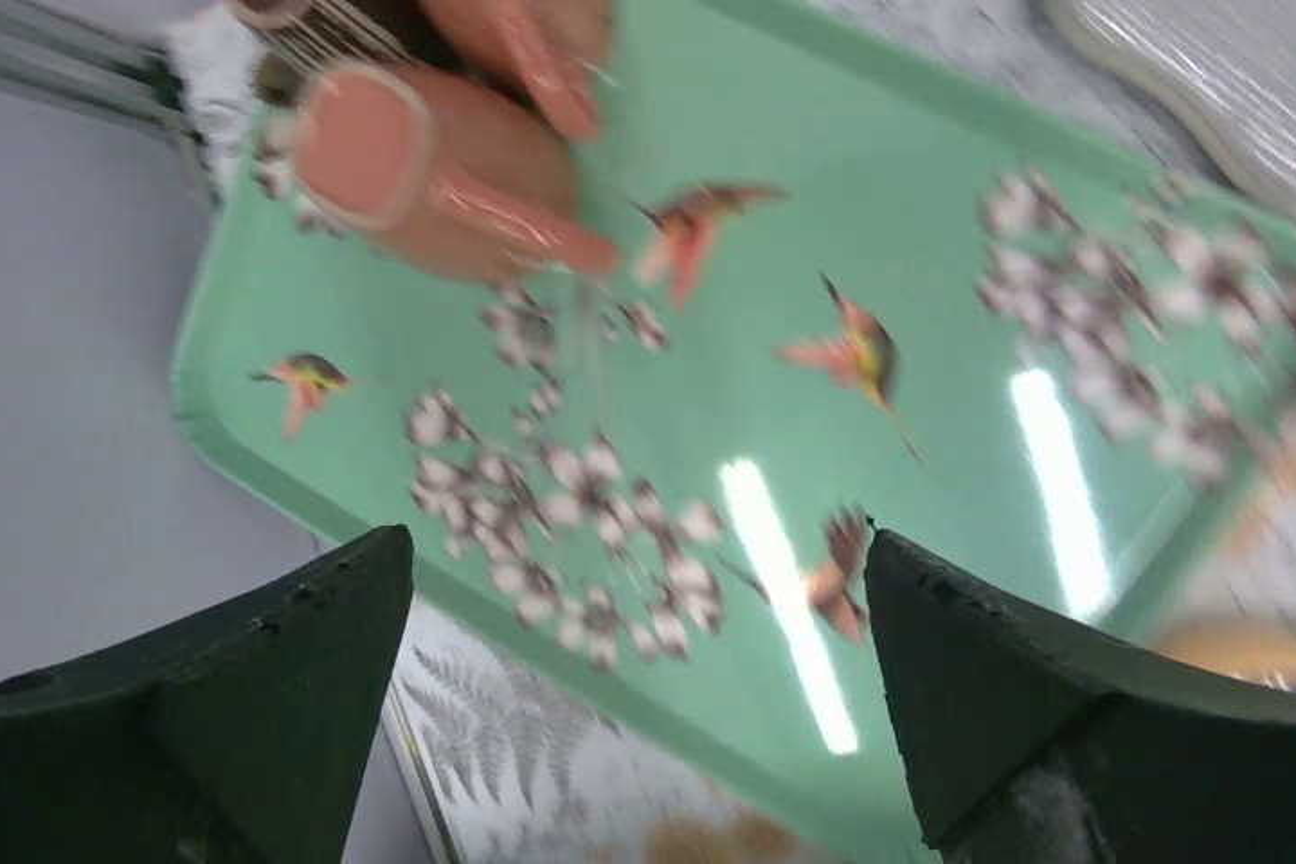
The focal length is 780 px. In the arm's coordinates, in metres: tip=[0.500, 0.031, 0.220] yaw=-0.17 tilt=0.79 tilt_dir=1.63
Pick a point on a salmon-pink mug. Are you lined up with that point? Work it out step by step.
Salmon-pink mug: at (425, 161)
Where the gripper would land if lowered vertically: (742, 435)
Gap right in the image ≈ -0.094 m
Gap up in the image ≈ 0.099 m
Image right, in the arm's axes = (cos(yaw), sin(yaw)) = (cos(-0.17), sin(-0.17)) = (0.986, -0.169)
Image up, in the arm's axes = (-sin(yaw), cos(yaw)) = (0.169, 0.986)
Move = gap right * image right + gap up * image up = -0.094 * (0.986, -0.169) + 0.099 * (0.169, 0.986) = (-0.076, 0.114) m
New position = tip + move = (0.500, 0.031) + (-0.076, 0.114) = (0.424, 0.145) m
Distance to move = sqrt((-0.076)^2 + 0.114^2) = 0.137 m
Lined up (within 0.02 m)? 0.137 >= 0.02, so no
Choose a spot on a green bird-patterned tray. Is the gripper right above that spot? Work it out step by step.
Green bird-patterned tray: at (951, 332)
Where the gripper would land if lowered vertically: (742, 435)
Gap right in the image ≈ 0.085 m
Gap up in the image ≈ 0.045 m
Image right, in the arm's axes = (cos(yaw), sin(yaw)) = (cos(-0.17), sin(-0.17)) = (0.986, -0.169)
Image up, in the arm's axes = (-sin(yaw), cos(yaw)) = (0.169, 0.986)
Move = gap right * image right + gap up * image up = 0.085 * (0.986, -0.169) + 0.045 * (0.169, 0.986) = (0.091, 0.030) m
New position = tip + move = (0.500, 0.031) + (0.091, 0.030) = (0.591, 0.061) m
Distance to move = sqrt(0.091^2 + 0.030^2) = 0.096 m
Lined up (within 0.02 m)? 0.096 >= 0.02, so no
